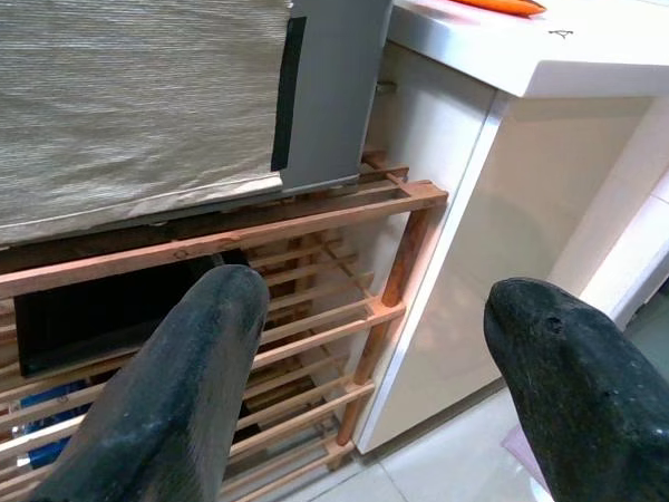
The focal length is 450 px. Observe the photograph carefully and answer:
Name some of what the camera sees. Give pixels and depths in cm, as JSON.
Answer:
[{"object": "fridge", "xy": [338, 84], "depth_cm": 37.4}]

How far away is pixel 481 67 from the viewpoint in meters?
0.414

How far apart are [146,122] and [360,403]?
0.598 m

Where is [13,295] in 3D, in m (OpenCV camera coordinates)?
(-0.219, 0.030, 0.304)

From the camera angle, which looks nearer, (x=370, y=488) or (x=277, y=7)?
(x=277, y=7)

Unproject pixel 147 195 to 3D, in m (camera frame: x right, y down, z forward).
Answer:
(-0.137, -0.040, 0.326)

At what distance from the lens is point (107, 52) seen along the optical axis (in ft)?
0.857

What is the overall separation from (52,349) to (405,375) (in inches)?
19.28

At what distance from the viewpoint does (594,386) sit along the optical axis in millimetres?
63

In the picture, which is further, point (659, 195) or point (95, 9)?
point (659, 195)

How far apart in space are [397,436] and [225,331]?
944 mm

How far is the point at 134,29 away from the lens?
262 mm

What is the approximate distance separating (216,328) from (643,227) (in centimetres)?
96.7

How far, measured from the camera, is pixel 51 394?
0.454 metres

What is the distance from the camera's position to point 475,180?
0.476 metres

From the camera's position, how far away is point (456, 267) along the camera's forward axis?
572mm

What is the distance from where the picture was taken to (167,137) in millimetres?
312

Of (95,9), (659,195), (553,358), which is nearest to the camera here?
(553,358)
